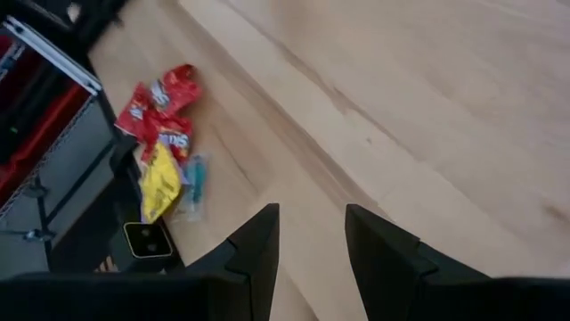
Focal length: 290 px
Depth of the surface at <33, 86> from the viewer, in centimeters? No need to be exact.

The range from the camera to the surface at <33, 86> is 53 cm.

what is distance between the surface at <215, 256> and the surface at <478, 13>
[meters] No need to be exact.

A straight line from the surface at <215, 256> to the surface at <478, 13> would be 0.27 m long.

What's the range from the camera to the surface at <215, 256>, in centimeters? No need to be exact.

In camera coordinates, the surface at <215, 256> has a depth of 6 cm.

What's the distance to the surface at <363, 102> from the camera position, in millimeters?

The distance from the camera to the surface at <363, 102> is 249 mm.

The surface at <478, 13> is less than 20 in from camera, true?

Yes

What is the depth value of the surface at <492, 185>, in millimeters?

The range from the camera to the surface at <492, 185> is 190 mm.

